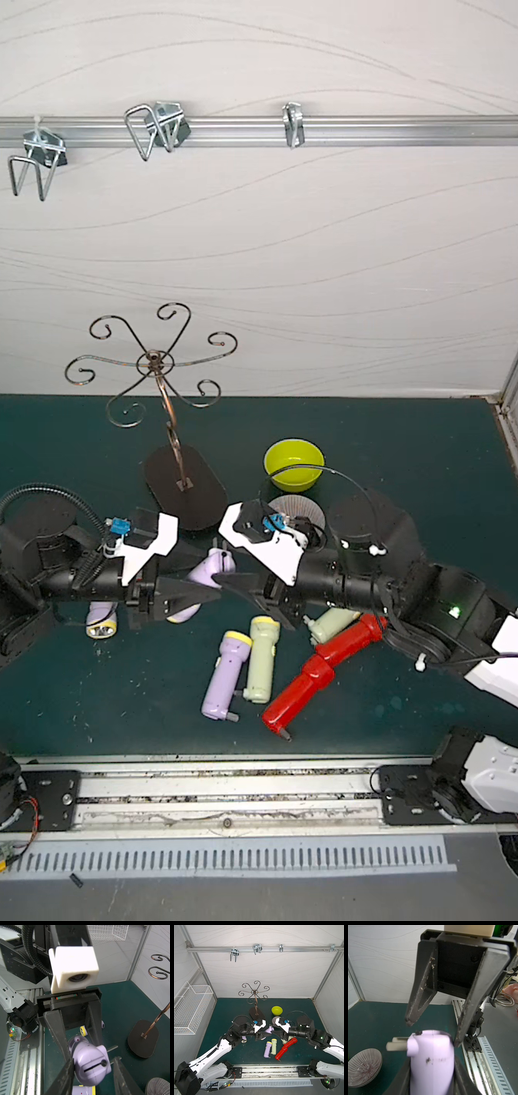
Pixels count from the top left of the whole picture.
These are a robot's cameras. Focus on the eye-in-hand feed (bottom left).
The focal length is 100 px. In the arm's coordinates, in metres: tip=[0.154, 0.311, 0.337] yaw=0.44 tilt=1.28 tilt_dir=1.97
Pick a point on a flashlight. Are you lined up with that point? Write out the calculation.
Flashlight: at (90, 1067)
Going straight down, the gripper lands at: (92, 1064)
Error right in the image ≈ -0.002 m
Error up in the image ≈ -0.002 m
Image right, in the arm's axes = (cos(yaw), sin(yaw)) = (cos(0.44), sin(0.44)) = (0.905, 0.426)
Image up, in the arm's axes = (-sin(yaw), cos(yaw)) = (-0.426, 0.905)
Move = error right × image right + error up × image up = -0.002 × (0.905, 0.426) + (-0.002) × (-0.426, 0.905) = (-0.001, -0.003) m
New position = tip + move = (0.154, 0.311) + (-0.001, -0.003) = (0.153, 0.308) m
Length of the move = √((-0.001)² + (-0.003)²) = 0.003 m
Lined up (within 0.02 m)? 0.003 < 0.02, so yes
